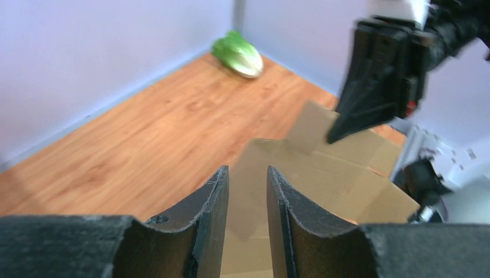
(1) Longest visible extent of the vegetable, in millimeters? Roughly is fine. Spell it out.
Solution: one hundred seventy-one millimetres
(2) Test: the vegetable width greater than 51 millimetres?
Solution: yes
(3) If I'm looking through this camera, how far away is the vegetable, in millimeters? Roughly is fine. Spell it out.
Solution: seven hundred seventy-one millimetres
